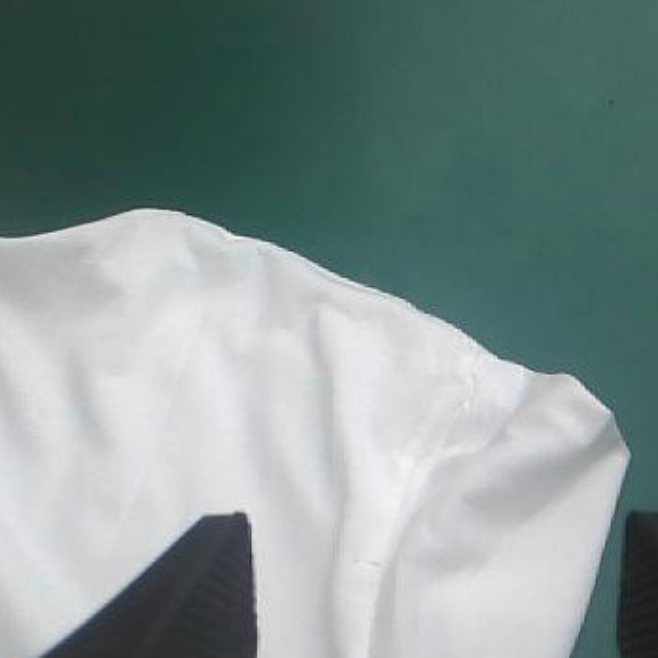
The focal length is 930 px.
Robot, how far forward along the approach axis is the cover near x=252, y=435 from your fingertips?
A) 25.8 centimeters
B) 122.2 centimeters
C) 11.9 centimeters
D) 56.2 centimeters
A) 25.8 centimeters

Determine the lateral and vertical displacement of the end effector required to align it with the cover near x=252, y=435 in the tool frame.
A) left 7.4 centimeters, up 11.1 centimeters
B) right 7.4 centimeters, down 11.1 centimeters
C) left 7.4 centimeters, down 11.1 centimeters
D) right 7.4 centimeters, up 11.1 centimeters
C) left 7.4 centimeters, down 11.1 centimeters

